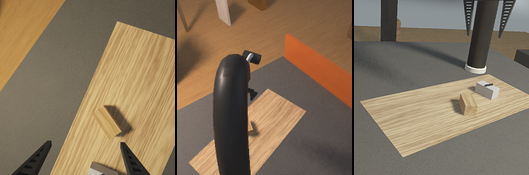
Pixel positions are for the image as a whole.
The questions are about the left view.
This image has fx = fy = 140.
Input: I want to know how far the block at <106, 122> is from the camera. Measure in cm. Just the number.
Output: 33.6
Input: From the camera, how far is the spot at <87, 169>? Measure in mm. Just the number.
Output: 371
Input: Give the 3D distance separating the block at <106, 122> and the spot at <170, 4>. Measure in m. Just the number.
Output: 0.342
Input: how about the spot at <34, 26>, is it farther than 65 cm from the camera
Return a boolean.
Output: true
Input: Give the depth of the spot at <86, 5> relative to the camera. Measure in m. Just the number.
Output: 0.405
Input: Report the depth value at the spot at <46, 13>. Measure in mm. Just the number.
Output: 1336
